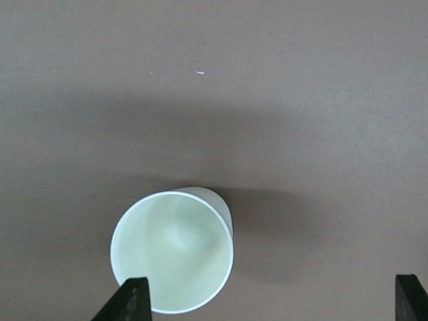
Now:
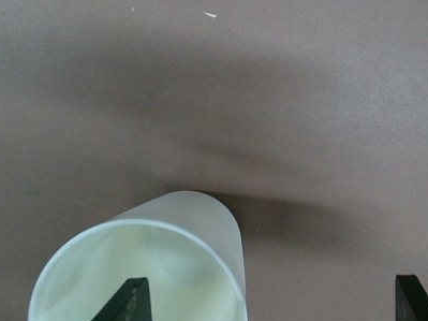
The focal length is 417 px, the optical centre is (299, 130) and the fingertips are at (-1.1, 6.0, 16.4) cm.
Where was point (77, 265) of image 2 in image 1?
[132, 232]
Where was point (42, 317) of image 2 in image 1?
[117, 265]
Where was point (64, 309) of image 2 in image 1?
[128, 262]
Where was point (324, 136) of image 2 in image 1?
[286, 149]
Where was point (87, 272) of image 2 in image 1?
[139, 236]
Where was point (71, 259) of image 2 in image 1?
[128, 227]
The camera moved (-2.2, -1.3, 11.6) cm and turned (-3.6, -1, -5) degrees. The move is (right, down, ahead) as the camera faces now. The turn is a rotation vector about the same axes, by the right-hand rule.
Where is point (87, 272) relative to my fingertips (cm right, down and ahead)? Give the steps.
In image 1: (139, 236)
Lens distortion: small
With the camera's turn undone = (139, 236) rotated by (3.6, 1, 5) degrees = (142, 194)
Shift in y = 194 - 272 = -78 px
Pixels from centre = 194 - 130 = 64 px
Depth = (focal length * move down - pixels from centre * move ahead) / shift = (417 * (-1.3) - 64 * 11.6) / (-78) = (-542.1 - 742.4) / (-78) = -1284.5 / (-78) = 16.5 cm
Right of the camera: about -8.6 cm
Down from the camera: about 5.6 cm
From the fingertips = (right, down, depth) - fingertips = (-8.6, 5.6, 16.5) - (-1.1, 6.0, 16.4) = (-7.5, -0.4, 0.1) cm
Between the fingers? no
